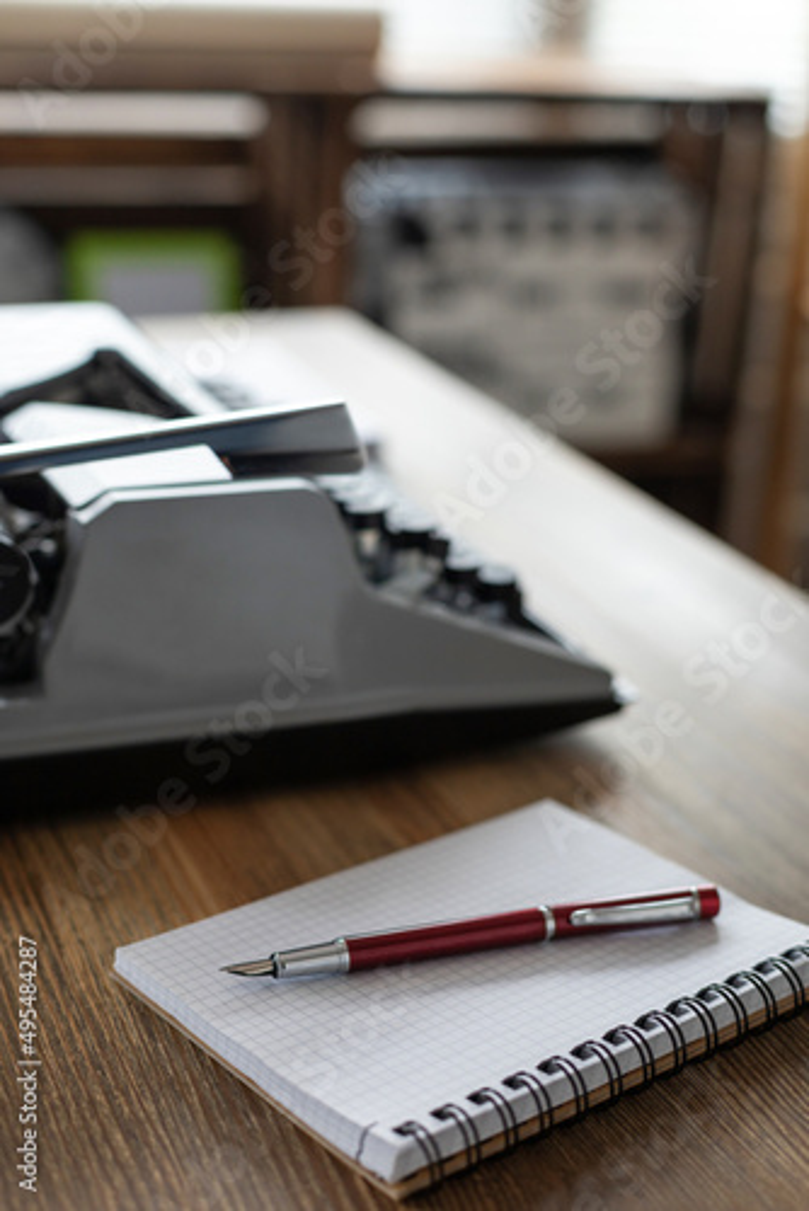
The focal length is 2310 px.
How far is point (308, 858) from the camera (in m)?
0.69
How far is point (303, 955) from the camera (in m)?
0.61
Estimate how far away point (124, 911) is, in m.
0.66
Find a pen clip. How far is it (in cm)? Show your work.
Position in the image: (640, 911)
Opposite edges: (570, 919), (698, 907)
Size in the image = sqrt((698 - 570)**2 + (919 - 907)**2) = 129 px
Physical size ~ 3.6 cm
Distance from the camera = focal length * physical size / size in the image = 2310 * 3.6 / 129 = 64.5 cm
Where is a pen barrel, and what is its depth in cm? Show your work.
Position in the image: (446, 938)
Opposite edges: (350, 955), (543, 923)
Size in the image = sqrt((543 - 350)**2 + (955 - 923)**2) = 196 px
Physical size ~ 5.3 cm
Distance from the camera = focal length * physical size / size in the image = 2310 * 5.3 / 196 = 62.5 cm
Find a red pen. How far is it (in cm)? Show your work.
Position in the image: (485, 931)
Opposite edges: (224, 970), (718, 897)
Size in the image = sqrt((718 - 224)**2 + (970 - 897)**2) = 499 px
Physical size ~ 13.6 cm
Distance from the camera = focal length * physical size / size in the image = 2310 * 13.6 / 499 = 63.0 cm
